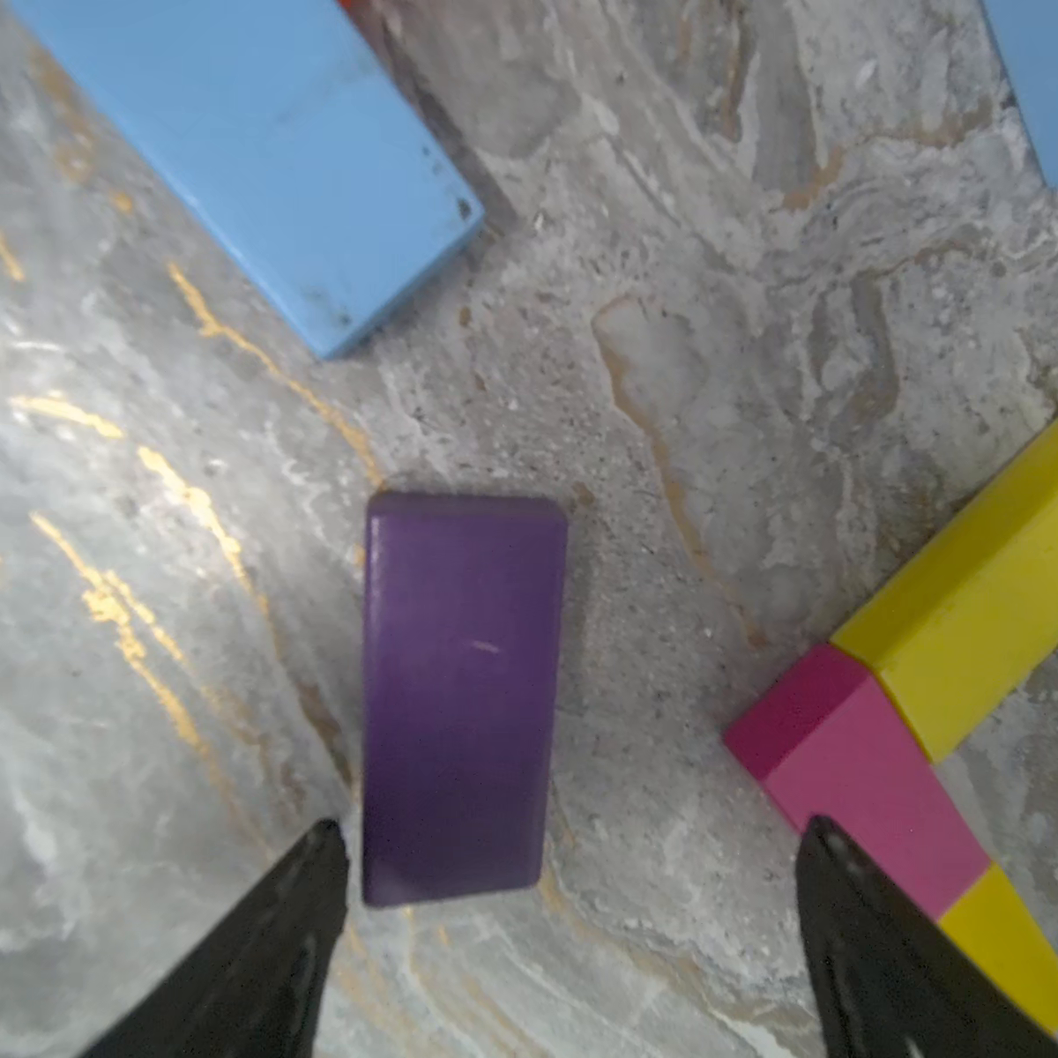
Question: real length of the loose purple block @ x=461, y=698?
Answer: ~6.4 centimeters

Question: In this image, is the loose purple block @ x=461, y=698 narrower than 7 centimeters? Answer yes or no.
Answer: yes

Question: Find the depth of the loose purple block @ x=461, y=698.
Answer: ~9.3 centimeters

